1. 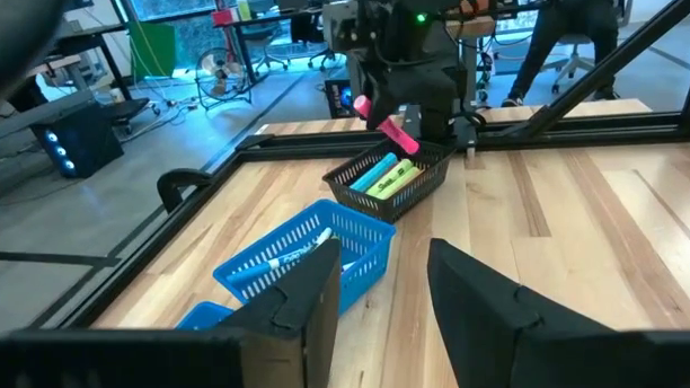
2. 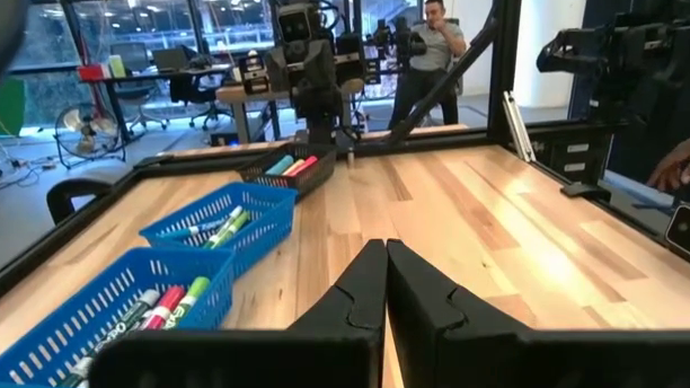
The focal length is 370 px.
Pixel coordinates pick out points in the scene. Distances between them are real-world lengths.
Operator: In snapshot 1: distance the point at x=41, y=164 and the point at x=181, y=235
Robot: I'd say 3.95 m.
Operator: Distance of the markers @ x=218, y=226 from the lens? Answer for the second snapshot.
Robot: It's roughly 0.47 m from the lens.
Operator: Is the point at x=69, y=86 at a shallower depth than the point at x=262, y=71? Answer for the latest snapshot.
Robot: No
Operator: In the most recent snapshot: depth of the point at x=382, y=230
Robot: Approximately 0.47 m.
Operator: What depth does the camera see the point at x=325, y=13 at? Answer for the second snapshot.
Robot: The point at x=325, y=13 sits about 0.60 m away.
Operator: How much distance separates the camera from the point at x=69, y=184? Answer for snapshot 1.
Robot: That's 3.04 m.
